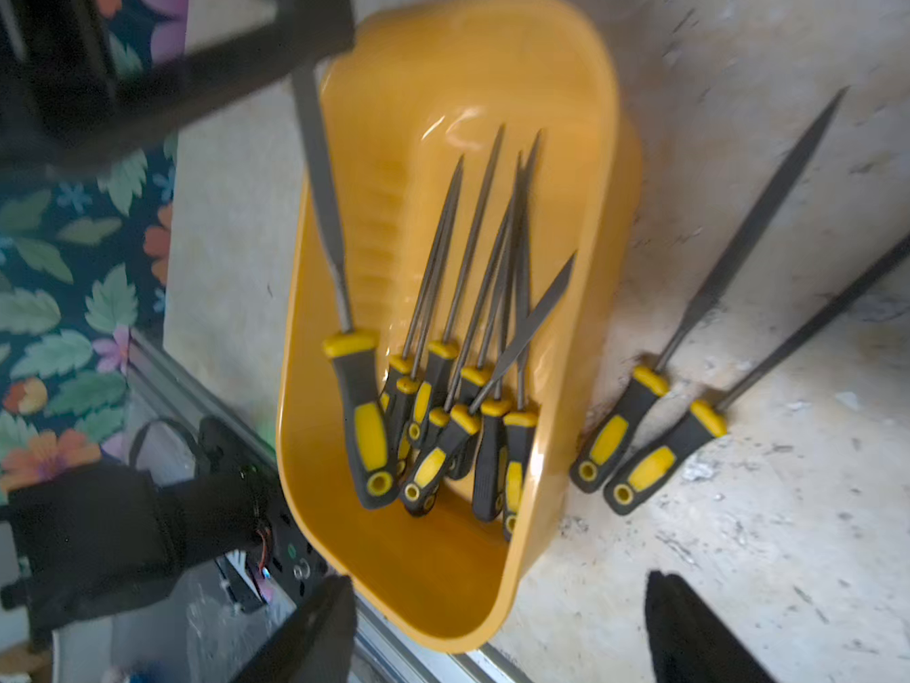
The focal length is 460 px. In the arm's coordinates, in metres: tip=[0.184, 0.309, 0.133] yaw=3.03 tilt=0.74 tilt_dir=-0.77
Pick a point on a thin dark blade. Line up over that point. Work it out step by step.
Thin dark blade: pixel (789, 171)
Going straight down, the gripper lands at: (659, 470)
Error right in the picture ≈ 0.041 m
Error up in the picture ≈ 0.108 m
Picture right, in the arm's axes = (cos(yaw), sin(yaw)) = (cos(3.03), sin(3.03)) = (-0.994, 0.111)
Picture up, in the arm's axes = (-sin(yaw), cos(yaw)) = (-0.111, -0.994)
Move = error right * picture right + error up * picture up = 0.041 * (-0.994, 0.111) + 0.108 * (-0.111, -0.994) = (-0.053, -0.103) m
Goal = tip + move = (0.184, 0.309) + (-0.053, -0.103) = (0.131, 0.206) m
Length of the move = sqrt((-0.053)^2 + (-0.103)^2) = 0.116 m
Already lined up (within 0.02 m)? 0.116 >= 0.02, so no
